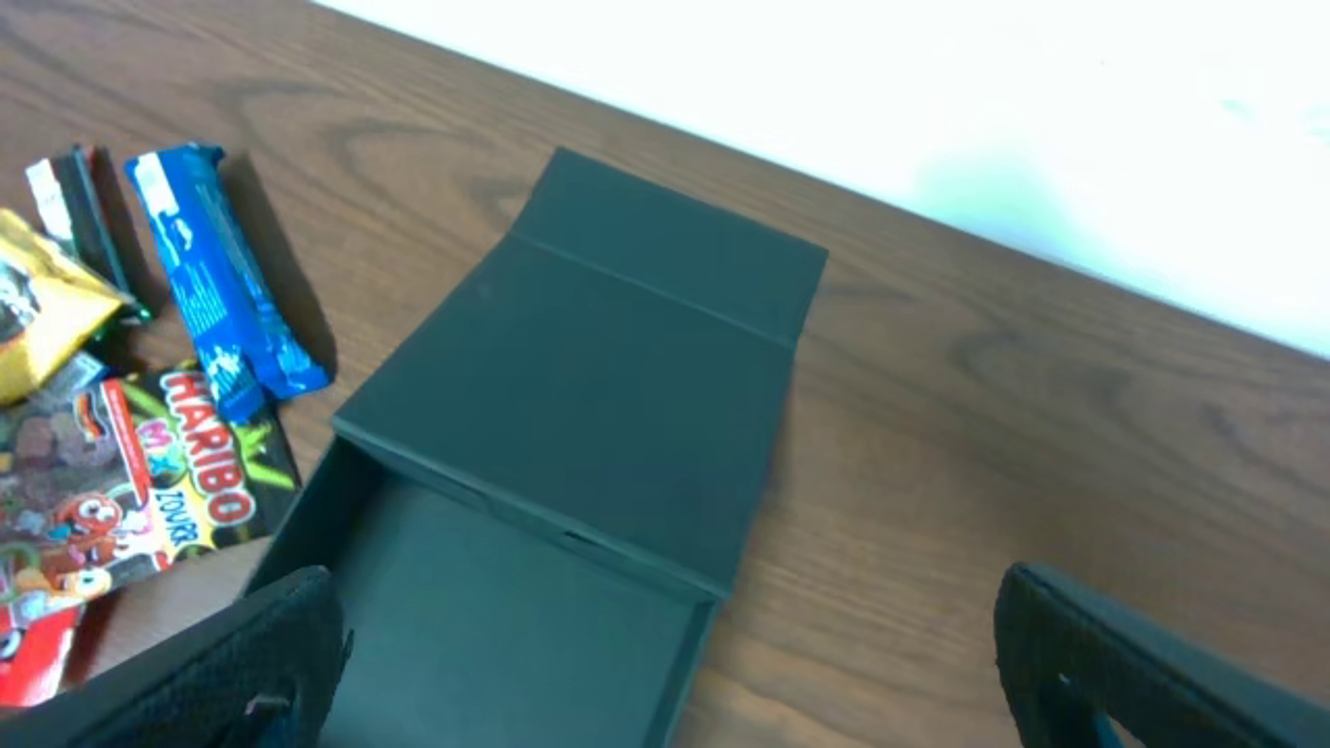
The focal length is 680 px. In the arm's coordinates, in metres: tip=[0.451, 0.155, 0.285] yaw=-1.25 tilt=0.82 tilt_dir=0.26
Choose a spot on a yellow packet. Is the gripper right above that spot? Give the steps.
Yellow packet: at (57, 302)
Where the gripper would land: (623, 641)
Error right in the image ≈ -0.316 m
Error up in the image ≈ 0.166 m
Image right, in the arm's axes = (cos(yaw), sin(yaw)) = (cos(-1.25), sin(-1.25)) = (0.315, -0.949)
Image up, in the arm's axes = (-sin(yaw), cos(yaw)) = (0.949, 0.315)
Move = error right * image right + error up * image up = -0.316 * (0.315, -0.949) + 0.166 * (0.949, 0.315) = (0.058, 0.352) m
New position = tip + move = (0.451, 0.155) + (0.058, 0.352) = (0.509, 0.507) m
Length of the move = sqrt(0.058^2 + 0.352^2) = 0.357 m
Lined up (within 0.02 m)? 0.357 >= 0.02, so no
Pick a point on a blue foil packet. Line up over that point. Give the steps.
Blue foil packet: at (260, 366)
Where the gripper would land: (623, 641)
Error right in the image ≈ -0.209 m
Error up in the image ≈ 0.140 m
Image right, in the arm's axes = (cos(yaw), sin(yaw)) = (cos(-1.25), sin(-1.25)) = (0.315, -0.949)
Image up, in the arm's axes = (-sin(yaw), cos(yaw)) = (0.949, 0.315)
Move = error right * image right + error up * image up = -0.209 * (0.315, -0.949) + 0.140 * (0.949, 0.315) = (0.067, 0.242) m
New position = tip + move = (0.451, 0.155) + (0.067, 0.242) = (0.518, 0.397) m
Length of the move = sqrt(0.067^2 + 0.242^2) = 0.251 m
Lined up before moving (within 0.02 m)? 0.251 >= 0.02, so no
